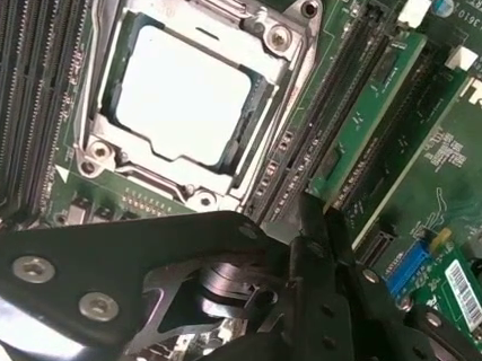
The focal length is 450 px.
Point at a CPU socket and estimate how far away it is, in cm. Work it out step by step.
Location: (199, 71)
Opposite edges: (88, 74), (291, 108)
Span in the image = √((291 − 88)² + (108 − 74)²) = 206 px
True span ≈ 7.7 cm
Depth = focal length × true span / span in the image = 450 × 7.7 / 206 = 16.8 cm
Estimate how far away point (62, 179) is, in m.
0.193
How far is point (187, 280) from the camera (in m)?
0.111
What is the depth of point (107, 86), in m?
0.168
